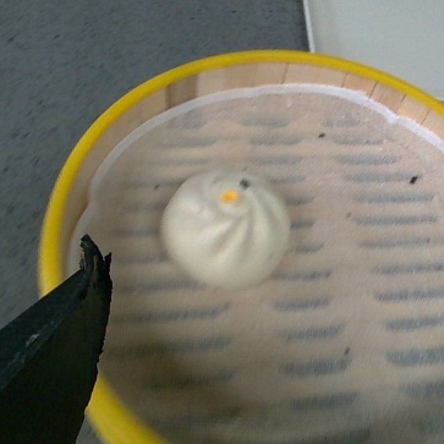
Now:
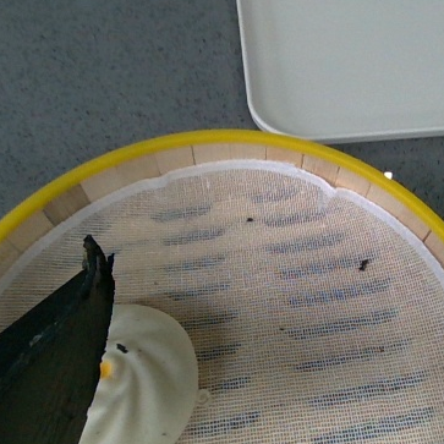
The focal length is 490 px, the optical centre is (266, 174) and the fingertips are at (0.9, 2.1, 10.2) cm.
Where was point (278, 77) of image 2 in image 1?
[334, 48]
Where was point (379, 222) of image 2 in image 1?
[430, 146]
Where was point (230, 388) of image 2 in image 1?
[308, 250]
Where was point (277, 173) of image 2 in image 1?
[348, 100]
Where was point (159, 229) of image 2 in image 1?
[247, 131]
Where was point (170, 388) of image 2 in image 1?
[275, 226]
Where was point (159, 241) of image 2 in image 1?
[247, 140]
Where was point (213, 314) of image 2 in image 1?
[293, 197]
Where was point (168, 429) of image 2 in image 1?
[272, 253]
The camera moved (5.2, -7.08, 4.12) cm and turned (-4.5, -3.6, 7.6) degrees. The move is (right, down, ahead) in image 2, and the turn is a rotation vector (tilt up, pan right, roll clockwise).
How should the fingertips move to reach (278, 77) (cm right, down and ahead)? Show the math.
Same point in image 1: (334, 48)
Lens distortion: small
Without the rotation = (334, 48) rotated by (4.5, 3.6, -7.6) degrees = (347, -6)
Disparity in y = -6 - 77 = -83 px
Pixels from centre = -6 - 174 = -180 px
Depth = (focal length * move down - pixels from centre * move ahead) / disparity = (490 * (-7.08) - (-180) * 4.12) / (-83) = (-3469.2 - (-741.6)) / (-83) = -2727.6 / (-83) = 32.9 cm
Right of the camera = (x - centre x) * depth / focal length = (278 - 266) * 32.9 / 490 = 0.8 cm
Down from the camera = (y - centre y) * depth / focal length = (77 - 174) * 32.9 / 490 = -6.5 cm
From the fingertips = (right, down, depth) - fingertips = (0.8, -6.5, 32.9) - (0.9, 2.1, 10.2) = (-0.1, -8.6, 22.7) cm
Between the fingers? no
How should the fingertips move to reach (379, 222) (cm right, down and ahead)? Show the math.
Same point in image 1: (430, 146)
Lens distortion: small
Without the rotation = (430, 146) rotated by (4.5, 3.6, -7.6) degrees = (459, 82)
Disparity in y = 82 - 222 = -140 px
Pixels from centre = 82 - 174 = -92 px
Depth = (focal length * move down - pixels from centre * move ahead) / disparity = (490 * (-7.08) - (-92) * 4.12) / (-140) = (-3469.2 - (-379.04)) / (-140) = -3090.16 / (-140) = 22.1 cm
Right of the camera = (x - centre x) * depth / focal length = (379 - 266) * 22.1 / 490 = 5.1 cm
Down from the camera = (y - centre y) * depth / focal length = (222 - 174) * 22.1 / 490 = 2.2 cm
From the fingertips = (right, down, depth) - fingertips = (5.1, 2.2, 22.1) - (0.9, 2.1, 10.2) = (4.2, 0.1, 11.9) cm
Between the fingers? no
